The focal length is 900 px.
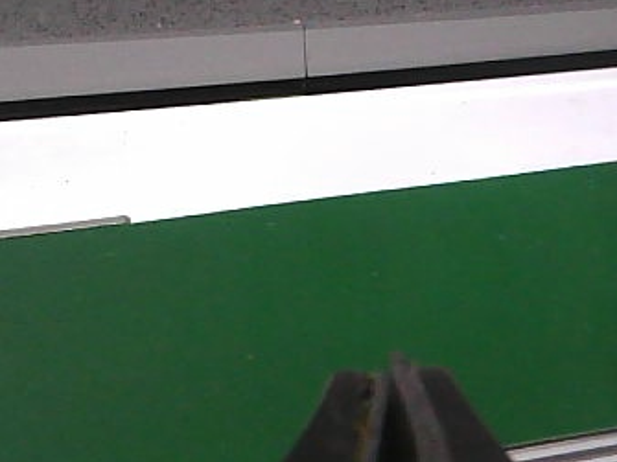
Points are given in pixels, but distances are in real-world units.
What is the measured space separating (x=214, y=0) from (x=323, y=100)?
9.9cm

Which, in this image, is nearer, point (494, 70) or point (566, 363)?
point (566, 363)

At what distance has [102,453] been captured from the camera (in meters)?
0.333

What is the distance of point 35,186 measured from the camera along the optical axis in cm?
54.6

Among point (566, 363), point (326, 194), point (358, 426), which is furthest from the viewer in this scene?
point (326, 194)

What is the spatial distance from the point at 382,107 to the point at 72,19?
19.8cm

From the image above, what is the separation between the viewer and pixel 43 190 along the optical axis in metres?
0.544

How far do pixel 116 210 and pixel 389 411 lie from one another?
1.426 feet

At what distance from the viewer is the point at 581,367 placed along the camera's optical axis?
34.9 cm

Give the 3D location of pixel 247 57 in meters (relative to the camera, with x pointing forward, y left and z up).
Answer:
(0.589, 0.039, 0.112)

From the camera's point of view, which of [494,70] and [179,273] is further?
[494,70]

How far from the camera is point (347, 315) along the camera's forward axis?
0.376 meters

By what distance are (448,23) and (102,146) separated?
0.235 metres

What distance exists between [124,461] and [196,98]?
324mm

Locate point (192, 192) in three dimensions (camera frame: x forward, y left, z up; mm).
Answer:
(539, 68, 23)

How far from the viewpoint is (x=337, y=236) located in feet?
1.348

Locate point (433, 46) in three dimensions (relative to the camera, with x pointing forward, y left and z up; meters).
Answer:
(0.600, -0.084, 0.124)

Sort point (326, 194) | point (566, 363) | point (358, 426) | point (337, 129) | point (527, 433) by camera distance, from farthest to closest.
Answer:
point (337, 129)
point (326, 194)
point (566, 363)
point (527, 433)
point (358, 426)

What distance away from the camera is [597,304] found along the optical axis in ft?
1.221

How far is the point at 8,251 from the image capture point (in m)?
0.410

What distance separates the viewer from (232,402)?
13.67 inches

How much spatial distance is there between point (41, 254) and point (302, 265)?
11.4 centimetres

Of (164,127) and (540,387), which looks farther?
(164,127)
